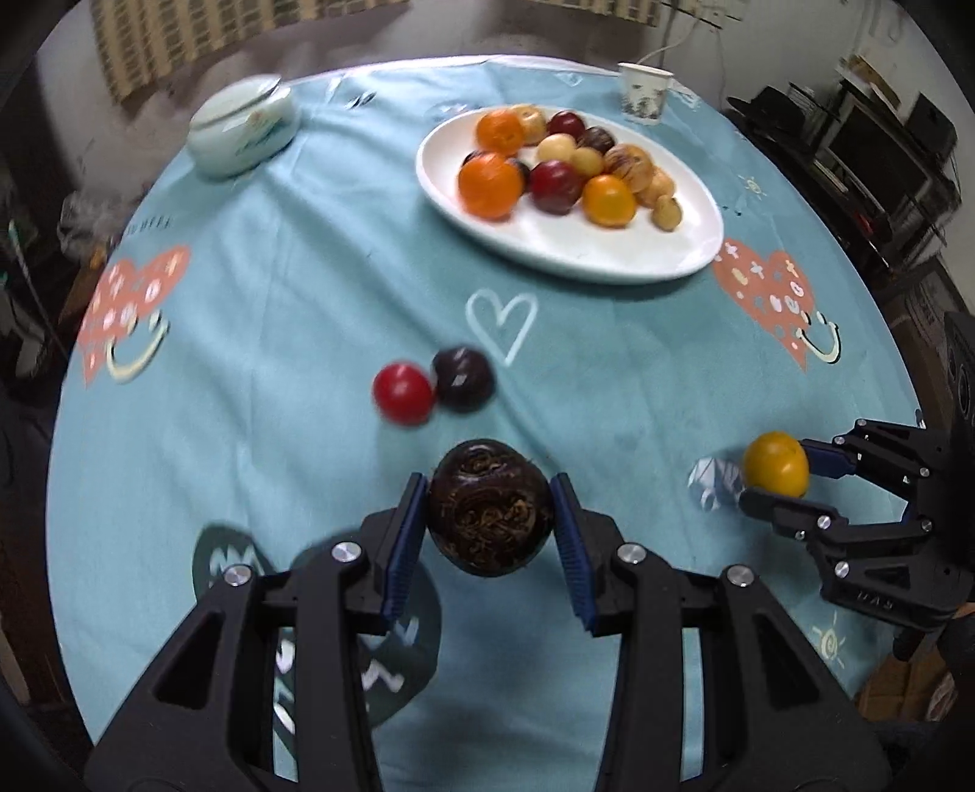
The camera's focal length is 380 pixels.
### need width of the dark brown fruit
41mm

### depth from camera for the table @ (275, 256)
231mm

